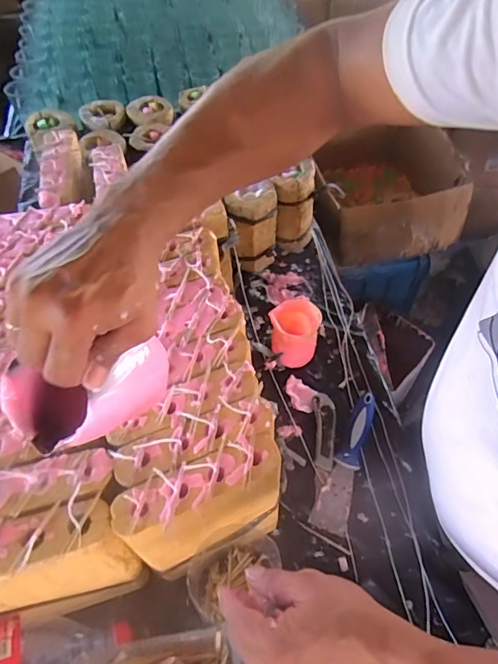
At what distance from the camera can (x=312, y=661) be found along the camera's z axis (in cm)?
31.6

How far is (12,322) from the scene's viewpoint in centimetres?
32.5

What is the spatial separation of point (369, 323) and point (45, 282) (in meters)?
1.11

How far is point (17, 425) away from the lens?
360 millimetres

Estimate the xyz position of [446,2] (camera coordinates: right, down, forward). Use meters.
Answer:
(0.129, -0.215, 0.276)

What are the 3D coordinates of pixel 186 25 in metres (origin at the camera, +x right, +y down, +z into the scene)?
(-0.171, -0.870, 1.282)

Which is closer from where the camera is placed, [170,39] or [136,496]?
[136,496]

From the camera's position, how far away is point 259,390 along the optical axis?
1.605 ft

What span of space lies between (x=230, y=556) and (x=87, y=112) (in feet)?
2.75

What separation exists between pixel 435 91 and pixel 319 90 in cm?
10.0

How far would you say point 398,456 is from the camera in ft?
2.10

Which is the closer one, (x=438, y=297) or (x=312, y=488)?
(x=312, y=488)

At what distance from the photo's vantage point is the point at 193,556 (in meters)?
0.52

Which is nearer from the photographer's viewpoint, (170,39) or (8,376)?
(8,376)

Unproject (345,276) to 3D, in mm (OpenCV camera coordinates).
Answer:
(278, -157, 1232)

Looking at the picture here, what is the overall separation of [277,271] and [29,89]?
76.5 cm

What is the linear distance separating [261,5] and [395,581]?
1514mm

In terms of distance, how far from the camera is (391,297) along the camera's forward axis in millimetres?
1327

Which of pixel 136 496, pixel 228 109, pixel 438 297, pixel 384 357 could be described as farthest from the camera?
pixel 438 297

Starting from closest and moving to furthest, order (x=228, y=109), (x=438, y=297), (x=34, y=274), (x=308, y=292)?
(x=34, y=274) → (x=228, y=109) → (x=308, y=292) → (x=438, y=297)

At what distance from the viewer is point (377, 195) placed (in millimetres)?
1285

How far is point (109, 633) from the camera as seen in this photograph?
527 mm

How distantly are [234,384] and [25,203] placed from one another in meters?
0.75
